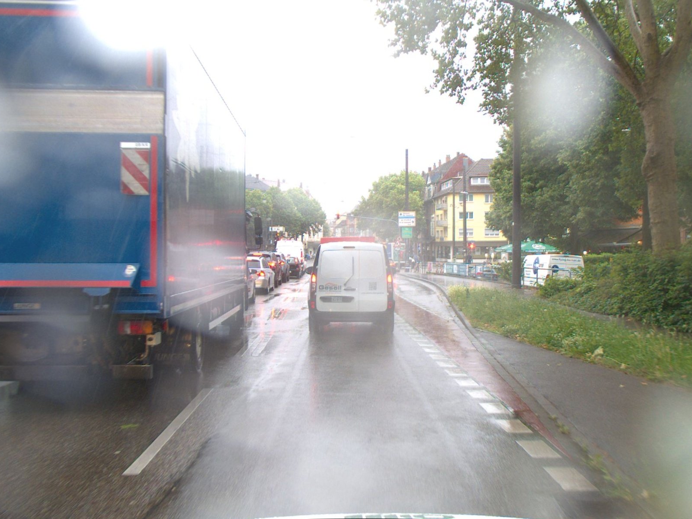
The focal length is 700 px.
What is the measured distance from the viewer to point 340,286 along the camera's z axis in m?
13.5

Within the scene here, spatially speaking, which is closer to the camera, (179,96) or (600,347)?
(179,96)

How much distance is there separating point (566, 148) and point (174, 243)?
3738cm

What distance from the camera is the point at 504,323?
49.6 feet

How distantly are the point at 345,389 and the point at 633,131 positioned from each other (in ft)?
39.8

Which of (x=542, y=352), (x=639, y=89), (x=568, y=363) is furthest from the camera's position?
(x=639, y=89)

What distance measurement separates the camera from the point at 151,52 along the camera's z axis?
664cm

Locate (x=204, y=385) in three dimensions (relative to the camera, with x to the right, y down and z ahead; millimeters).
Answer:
(-1314, 1110, 6517)

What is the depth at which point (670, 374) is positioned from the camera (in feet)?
27.2

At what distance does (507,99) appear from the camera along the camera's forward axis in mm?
23649

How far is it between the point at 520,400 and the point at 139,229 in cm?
424

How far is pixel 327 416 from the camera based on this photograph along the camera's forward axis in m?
13.2

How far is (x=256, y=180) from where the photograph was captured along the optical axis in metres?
6.72

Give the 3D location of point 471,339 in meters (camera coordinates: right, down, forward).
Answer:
(2.43, 1.48, 13.47)

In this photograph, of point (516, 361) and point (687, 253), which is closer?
point (516, 361)

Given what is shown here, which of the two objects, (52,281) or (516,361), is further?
(516,361)

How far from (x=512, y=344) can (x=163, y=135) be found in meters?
7.61

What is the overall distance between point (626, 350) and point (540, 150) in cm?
4058

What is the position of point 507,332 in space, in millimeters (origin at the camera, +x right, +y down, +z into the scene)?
(3140, 1358, 13542)

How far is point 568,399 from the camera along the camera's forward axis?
7.51 m

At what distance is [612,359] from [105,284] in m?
6.74

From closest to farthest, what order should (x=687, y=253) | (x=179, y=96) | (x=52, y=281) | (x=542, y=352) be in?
(x=52, y=281), (x=179, y=96), (x=542, y=352), (x=687, y=253)

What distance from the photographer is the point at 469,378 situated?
884cm
